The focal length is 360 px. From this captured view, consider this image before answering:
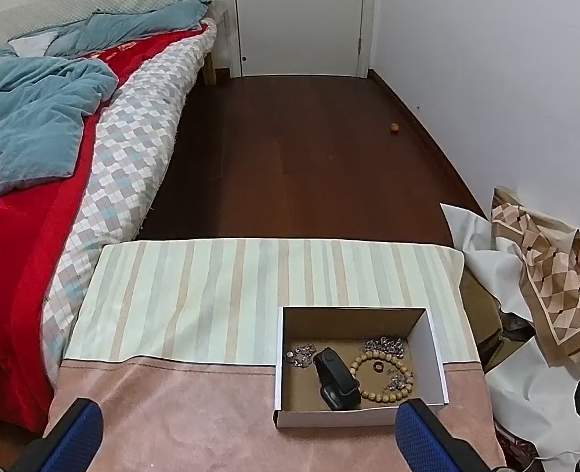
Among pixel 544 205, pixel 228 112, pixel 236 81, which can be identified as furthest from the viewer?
pixel 236 81

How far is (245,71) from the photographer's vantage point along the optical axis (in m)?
2.234

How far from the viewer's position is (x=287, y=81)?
86.36 inches

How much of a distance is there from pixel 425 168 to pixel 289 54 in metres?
1.244

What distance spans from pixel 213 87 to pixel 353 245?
1.936 metres

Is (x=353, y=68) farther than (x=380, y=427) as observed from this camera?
Yes

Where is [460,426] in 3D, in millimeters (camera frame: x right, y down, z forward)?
(219, 220, 357)

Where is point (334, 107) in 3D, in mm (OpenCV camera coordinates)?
(261, -731, 1924)

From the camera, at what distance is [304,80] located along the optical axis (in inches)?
87.36

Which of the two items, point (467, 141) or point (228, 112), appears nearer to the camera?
point (467, 141)

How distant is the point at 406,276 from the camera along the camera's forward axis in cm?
51.7

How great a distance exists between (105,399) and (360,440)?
1.001ft

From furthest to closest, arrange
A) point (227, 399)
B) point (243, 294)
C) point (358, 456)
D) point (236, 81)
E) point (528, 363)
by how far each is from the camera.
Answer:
point (236, 81) > point (528, 363) > point (243, 294) > point (227, 399) > point (358, 456)

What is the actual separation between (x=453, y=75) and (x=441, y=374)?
4.590ft

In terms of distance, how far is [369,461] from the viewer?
329 mm

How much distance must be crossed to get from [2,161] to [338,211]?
3.507 ft

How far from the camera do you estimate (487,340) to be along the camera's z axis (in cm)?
76.8

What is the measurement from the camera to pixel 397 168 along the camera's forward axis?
1.533 metres

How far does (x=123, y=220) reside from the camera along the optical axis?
590 mm

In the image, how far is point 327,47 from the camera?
2.157 m

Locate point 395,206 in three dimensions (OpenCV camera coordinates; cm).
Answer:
(40.7, -12.0, 134.0)

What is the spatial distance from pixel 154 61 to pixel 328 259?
1.086m

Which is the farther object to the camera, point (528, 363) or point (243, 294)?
point (528, 363)
